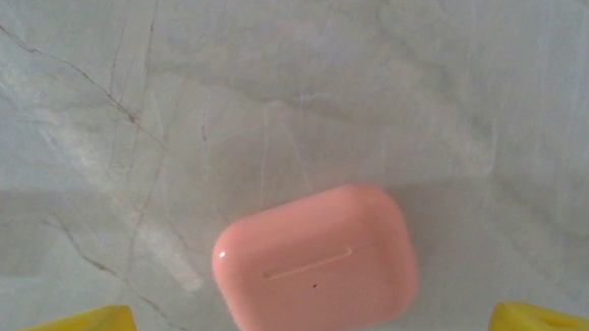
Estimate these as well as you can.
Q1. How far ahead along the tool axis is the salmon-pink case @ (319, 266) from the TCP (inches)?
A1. Close to 0.9 in.

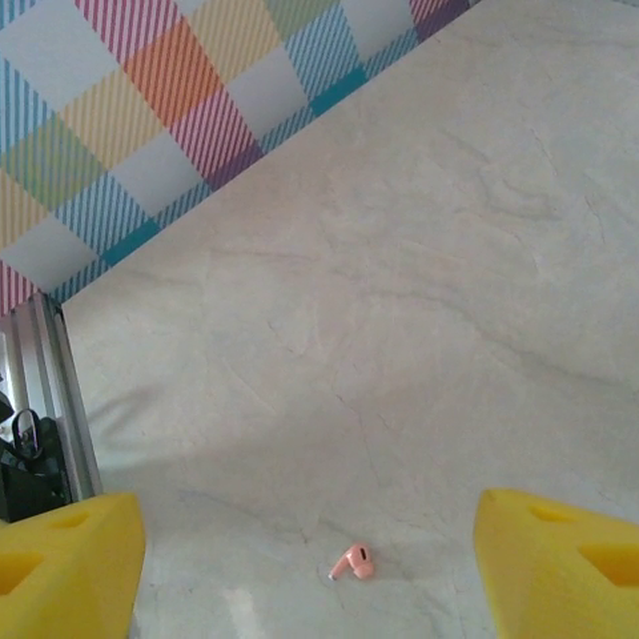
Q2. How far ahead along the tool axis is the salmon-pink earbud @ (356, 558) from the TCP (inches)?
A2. Close to 6.9 in.

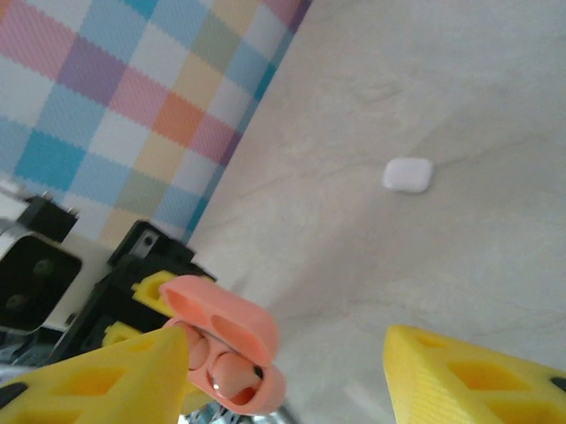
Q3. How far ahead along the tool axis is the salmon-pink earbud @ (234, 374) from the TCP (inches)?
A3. Close to 0.7 in.

